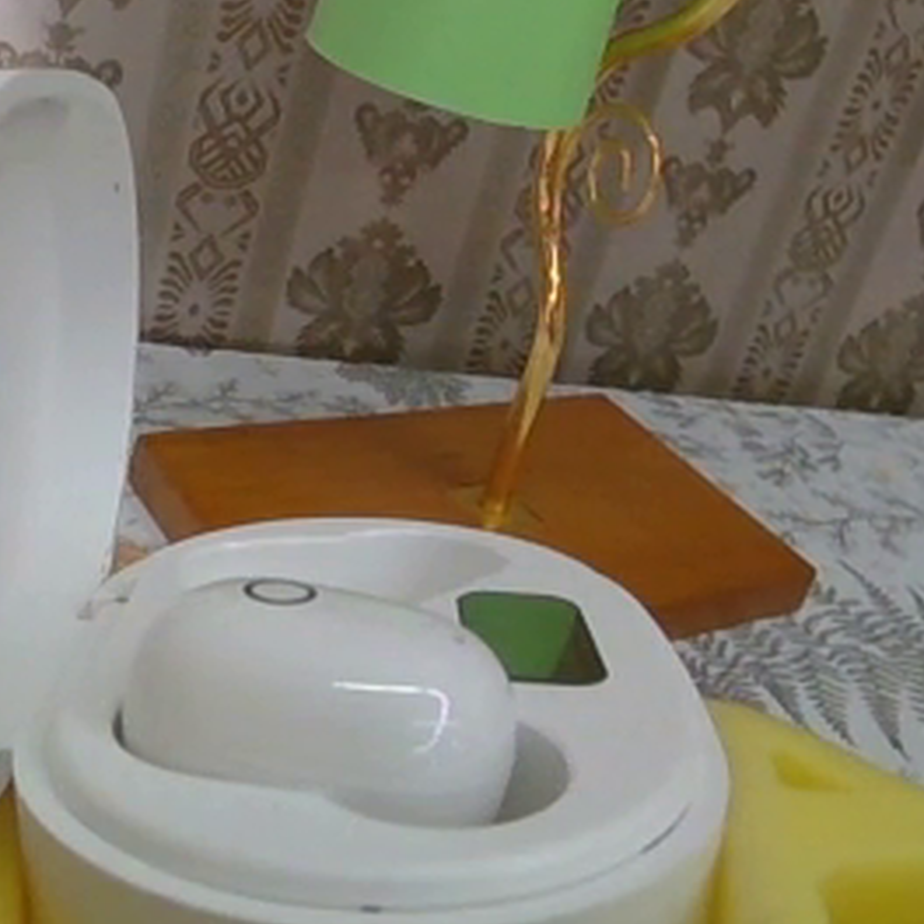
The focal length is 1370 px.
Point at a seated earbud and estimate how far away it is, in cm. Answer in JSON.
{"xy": [316, 705], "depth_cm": 6.8}
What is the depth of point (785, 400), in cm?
67.1
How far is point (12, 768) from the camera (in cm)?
7.4
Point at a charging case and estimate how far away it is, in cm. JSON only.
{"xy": [379, 890], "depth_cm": 5.9}
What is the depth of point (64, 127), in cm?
8.7
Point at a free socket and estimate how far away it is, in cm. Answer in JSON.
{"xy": [526, 638], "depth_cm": 8.6}
